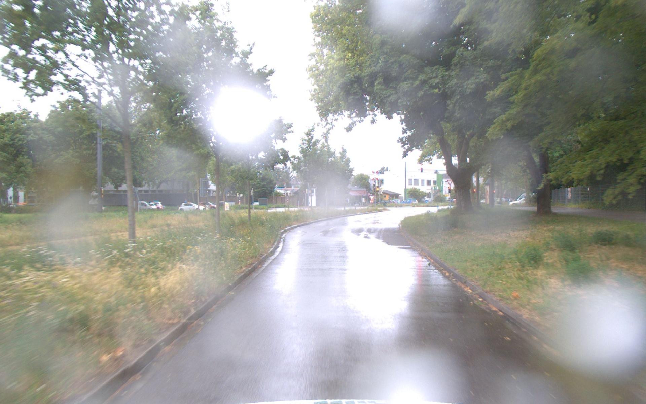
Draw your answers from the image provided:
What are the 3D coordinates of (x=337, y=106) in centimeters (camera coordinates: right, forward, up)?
(47, 2708, 439)

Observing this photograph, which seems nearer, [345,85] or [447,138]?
[345,85]

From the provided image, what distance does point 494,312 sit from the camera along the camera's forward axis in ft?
25.1

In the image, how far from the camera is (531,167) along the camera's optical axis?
2164 centimetres

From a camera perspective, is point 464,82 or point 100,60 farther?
point 464,82

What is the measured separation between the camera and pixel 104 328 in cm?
527

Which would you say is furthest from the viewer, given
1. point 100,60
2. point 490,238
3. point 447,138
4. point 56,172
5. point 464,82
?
point 56,172

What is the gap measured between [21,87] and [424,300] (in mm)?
7479

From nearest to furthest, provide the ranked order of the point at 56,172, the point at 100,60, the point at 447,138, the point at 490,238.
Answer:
the point at 100,60, the point at 490,238, the point at 447,138, the point at 56,172

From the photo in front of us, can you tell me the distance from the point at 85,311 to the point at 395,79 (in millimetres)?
18687

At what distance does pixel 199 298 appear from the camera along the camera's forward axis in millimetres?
7499

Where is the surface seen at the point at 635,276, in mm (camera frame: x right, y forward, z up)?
(4664, 8257, -1132)

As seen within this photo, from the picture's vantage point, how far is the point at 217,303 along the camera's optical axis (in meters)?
7.90

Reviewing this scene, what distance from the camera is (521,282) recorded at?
29.9 ft

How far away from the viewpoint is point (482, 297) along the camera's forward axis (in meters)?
8.85

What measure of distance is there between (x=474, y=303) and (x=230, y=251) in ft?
16.3

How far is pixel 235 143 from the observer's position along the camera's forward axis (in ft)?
58.8

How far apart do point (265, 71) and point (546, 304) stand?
12.6 metres

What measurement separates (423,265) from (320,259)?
276 cm

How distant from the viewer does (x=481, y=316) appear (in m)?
7.38

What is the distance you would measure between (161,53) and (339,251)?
8162mm

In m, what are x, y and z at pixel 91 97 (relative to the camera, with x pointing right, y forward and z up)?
(-4.11, 9.42, 1.68)

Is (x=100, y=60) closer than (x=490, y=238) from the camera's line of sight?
Yes
